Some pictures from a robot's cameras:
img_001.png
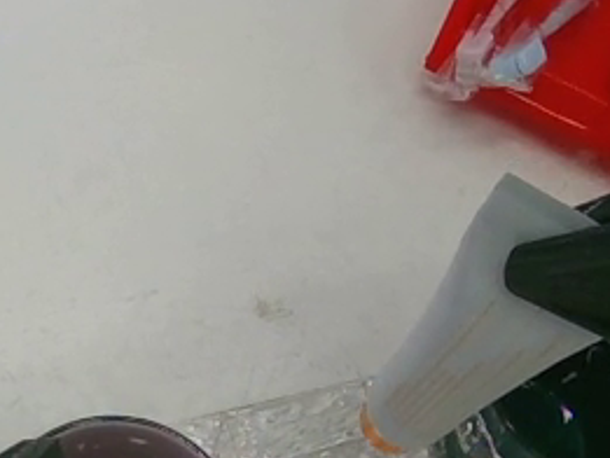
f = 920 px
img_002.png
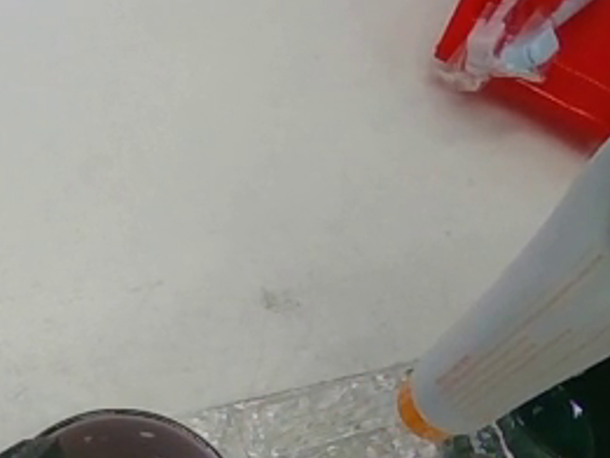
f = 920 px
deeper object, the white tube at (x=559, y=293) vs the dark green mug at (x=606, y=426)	the dark green mug
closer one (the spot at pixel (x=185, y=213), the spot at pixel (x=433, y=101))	the spot at pixel (x=185, y=213)
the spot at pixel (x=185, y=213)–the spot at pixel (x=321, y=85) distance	122 millimetres
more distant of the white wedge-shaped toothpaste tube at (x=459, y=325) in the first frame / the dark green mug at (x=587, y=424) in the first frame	the dark green mug
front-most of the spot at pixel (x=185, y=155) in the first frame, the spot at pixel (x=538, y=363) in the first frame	the spot at pixel (x=538, y=363) in the first frame
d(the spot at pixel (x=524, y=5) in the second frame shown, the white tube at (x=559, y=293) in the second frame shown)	379 millimetres
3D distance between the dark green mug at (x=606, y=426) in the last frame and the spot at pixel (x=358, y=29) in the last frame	280 millimetres
